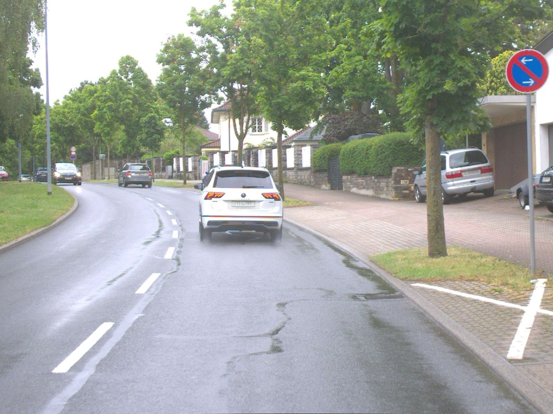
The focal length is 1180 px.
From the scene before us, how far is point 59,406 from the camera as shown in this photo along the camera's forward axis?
25.3 ft

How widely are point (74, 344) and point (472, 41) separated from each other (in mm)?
9569

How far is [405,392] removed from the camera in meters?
8.39

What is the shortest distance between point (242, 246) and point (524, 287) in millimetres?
11275

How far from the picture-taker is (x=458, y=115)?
1880cm

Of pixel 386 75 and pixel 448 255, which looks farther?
pixel 386 75

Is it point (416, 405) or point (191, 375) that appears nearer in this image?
point (416, 405)

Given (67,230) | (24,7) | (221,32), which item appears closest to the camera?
(67,230)

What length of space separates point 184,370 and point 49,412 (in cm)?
179

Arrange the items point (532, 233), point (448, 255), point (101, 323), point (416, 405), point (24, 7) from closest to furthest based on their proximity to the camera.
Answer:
point (416, 405), point (101, 323), point (448, 255), point (532, 233), point (24, 7)

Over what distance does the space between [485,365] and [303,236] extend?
53.5ft

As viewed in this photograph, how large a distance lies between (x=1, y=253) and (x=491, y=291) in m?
10.1

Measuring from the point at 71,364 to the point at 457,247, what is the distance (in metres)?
11.6

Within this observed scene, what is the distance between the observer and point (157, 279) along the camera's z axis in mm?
16379

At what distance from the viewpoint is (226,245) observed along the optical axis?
81.7ft

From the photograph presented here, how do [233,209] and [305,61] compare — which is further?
[305,61]

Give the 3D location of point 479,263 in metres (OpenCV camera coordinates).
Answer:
(2.98, 0.82, 17.37)

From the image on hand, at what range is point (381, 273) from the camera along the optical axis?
55.8ft

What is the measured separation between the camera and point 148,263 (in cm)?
1878

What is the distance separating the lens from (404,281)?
1611 centimetres

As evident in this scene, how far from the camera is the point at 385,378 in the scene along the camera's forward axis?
8878mm

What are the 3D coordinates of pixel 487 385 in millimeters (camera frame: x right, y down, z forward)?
(1538, 1297, 8613)

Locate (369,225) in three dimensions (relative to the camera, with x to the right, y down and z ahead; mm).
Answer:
(2295, 439, 29006)
